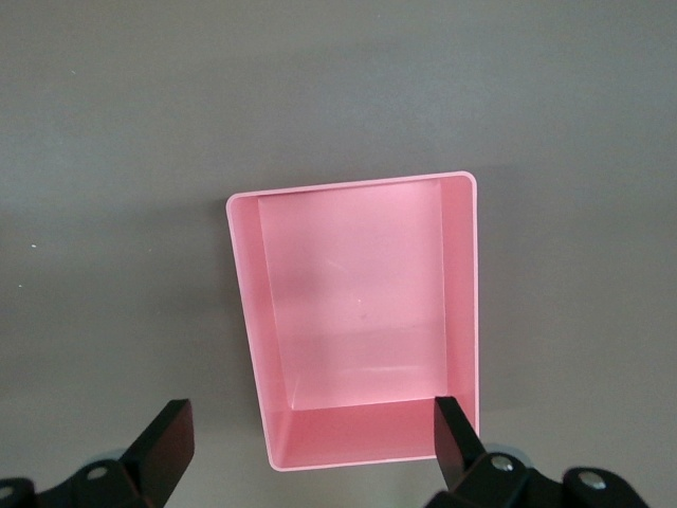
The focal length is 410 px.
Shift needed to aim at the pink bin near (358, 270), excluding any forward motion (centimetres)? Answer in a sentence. The in-plane displacement between the gripper axis and the pink bin near (358, 270) amounts to 3.5 cm to the right and 0.1 cm up.
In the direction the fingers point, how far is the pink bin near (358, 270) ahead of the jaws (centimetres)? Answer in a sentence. Depth-wise, along the approach, the pink bin near (358, 270) lies in front of the fingers by 34.9 cm.
